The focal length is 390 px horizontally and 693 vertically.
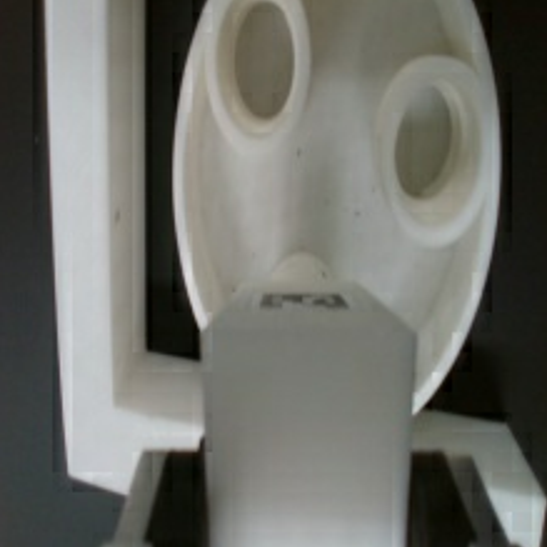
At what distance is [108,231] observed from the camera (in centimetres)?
13.7

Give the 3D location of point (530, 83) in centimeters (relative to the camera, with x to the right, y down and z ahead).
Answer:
(9.3, -3.8, 14.1)

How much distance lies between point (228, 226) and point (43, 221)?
0.270ft

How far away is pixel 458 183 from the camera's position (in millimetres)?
135

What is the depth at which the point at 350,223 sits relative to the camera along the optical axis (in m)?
0.150

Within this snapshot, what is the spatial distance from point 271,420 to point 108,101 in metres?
0.093

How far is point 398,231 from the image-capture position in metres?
0.148

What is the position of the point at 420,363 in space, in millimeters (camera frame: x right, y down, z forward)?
(53, 18, 142)

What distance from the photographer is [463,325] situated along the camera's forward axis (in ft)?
0.434

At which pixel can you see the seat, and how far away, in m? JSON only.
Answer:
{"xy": [330, 168], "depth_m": 0.148}

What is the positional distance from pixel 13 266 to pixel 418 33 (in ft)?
0.574

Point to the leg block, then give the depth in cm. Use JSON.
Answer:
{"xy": [310, 418], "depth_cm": 7.2}

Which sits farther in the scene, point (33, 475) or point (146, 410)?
point (33, 475)

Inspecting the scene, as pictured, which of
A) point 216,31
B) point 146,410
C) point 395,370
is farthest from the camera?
point 146,410

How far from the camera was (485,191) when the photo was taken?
0.414 feet

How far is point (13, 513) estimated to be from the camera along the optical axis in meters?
0.197

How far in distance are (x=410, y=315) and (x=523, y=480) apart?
0.049 meters

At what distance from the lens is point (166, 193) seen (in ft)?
0.534

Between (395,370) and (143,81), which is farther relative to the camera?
(143,81)
